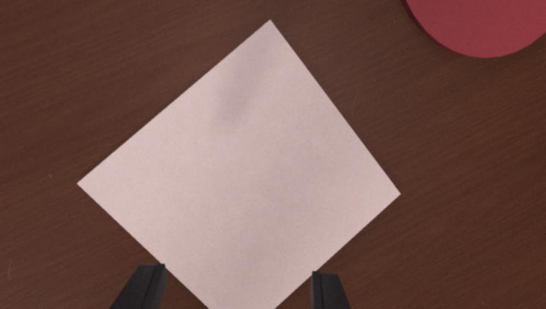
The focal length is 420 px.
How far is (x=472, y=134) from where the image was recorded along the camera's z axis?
20.5cm

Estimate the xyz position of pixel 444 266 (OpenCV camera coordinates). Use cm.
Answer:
(8.8, 5.7, 21.6)

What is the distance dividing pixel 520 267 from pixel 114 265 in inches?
8.17

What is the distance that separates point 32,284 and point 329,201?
0.417ft

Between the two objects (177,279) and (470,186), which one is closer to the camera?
(177,279)

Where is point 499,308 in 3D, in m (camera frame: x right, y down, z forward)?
(0.124, 0.084, 0.230)

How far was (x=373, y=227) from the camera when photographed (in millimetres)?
201

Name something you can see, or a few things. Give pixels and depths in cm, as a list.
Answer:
- tile [244, 179]: 17.8 cm

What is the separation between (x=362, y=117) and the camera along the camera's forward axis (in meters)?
0.190

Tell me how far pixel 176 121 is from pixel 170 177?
23 millimetres

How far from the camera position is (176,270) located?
0.178 m

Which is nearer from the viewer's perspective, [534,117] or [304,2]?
[304,2]

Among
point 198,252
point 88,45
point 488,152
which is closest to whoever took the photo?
point 88,45

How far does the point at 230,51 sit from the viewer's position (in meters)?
0.170

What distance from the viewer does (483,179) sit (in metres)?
0.212

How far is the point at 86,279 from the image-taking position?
173mm

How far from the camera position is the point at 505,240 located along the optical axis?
222 millimetres

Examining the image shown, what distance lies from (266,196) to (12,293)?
10.8 centimetres
